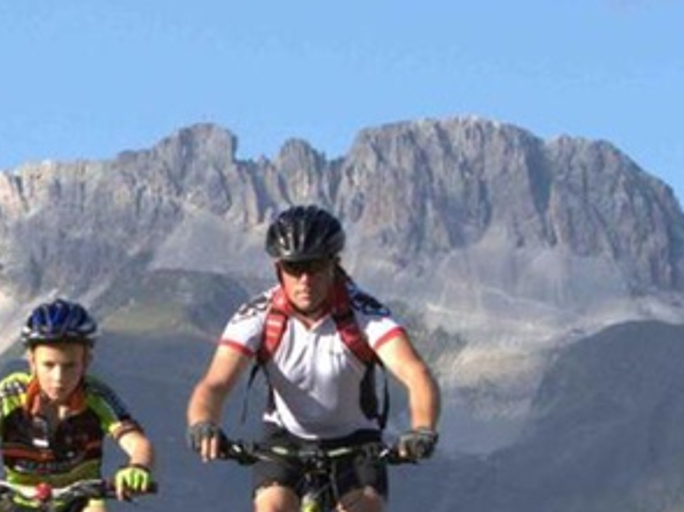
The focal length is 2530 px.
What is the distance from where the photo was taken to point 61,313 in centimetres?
1179

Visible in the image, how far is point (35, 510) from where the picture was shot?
38.8ft

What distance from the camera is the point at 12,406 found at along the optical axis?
11.9 m

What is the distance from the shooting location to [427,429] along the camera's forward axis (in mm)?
11544

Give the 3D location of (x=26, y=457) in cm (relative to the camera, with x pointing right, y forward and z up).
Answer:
(-150, 1194, -96)

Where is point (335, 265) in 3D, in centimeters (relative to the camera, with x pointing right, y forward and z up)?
(-3, 1217, -4)

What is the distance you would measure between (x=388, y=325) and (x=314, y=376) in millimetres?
428

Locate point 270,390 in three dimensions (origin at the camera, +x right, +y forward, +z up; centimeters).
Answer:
(-35, 1223, -65)

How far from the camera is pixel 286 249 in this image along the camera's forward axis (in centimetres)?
1189

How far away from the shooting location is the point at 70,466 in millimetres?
11968

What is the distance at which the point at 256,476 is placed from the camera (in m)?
12.3

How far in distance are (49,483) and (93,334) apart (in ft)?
2.51

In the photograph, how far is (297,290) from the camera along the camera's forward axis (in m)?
12.0

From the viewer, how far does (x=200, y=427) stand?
11502 mm

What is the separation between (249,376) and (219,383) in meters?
0.45
